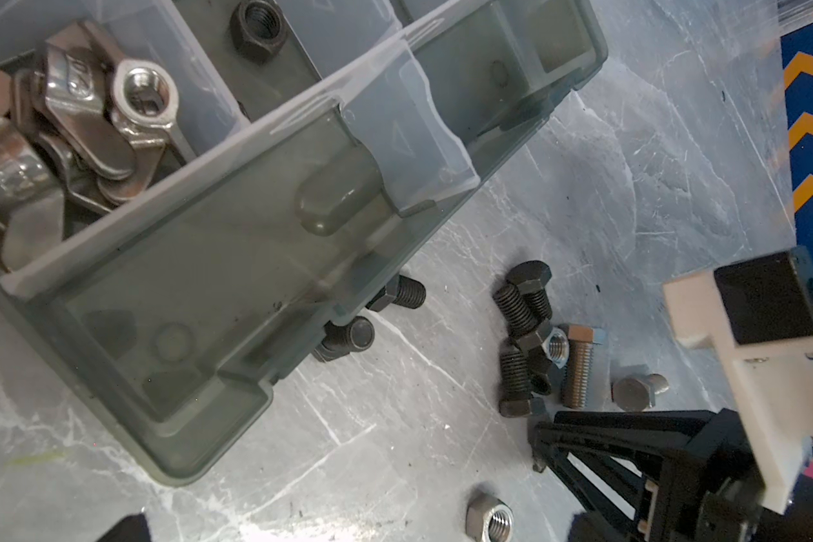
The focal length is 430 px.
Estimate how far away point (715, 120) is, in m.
0.44
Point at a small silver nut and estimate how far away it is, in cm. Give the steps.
Location: (490, 519)
Opposite edges: (467, 507), (509, 537)
Span in pixels = √((509 - 467)² + (537 - 507)²) = 52 px
True span ≈ 2.8 cm
Distance = focal length × true span / span in pixels = 430 × 2.8 / 52 = 23.2 cm
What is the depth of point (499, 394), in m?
0.26
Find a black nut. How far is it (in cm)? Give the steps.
Location: (257, 21)
Opposite edges: (243, 56), (272, 2)
Span in pixels = √((272 - 243)² + (56 - 2)²) = 61 px
True span ≈ 2.5 cm
Distance = focal length × true span / span in pixels = 430 × 2.5 / 61 = 17.6 cm
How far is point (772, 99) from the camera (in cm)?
52.8
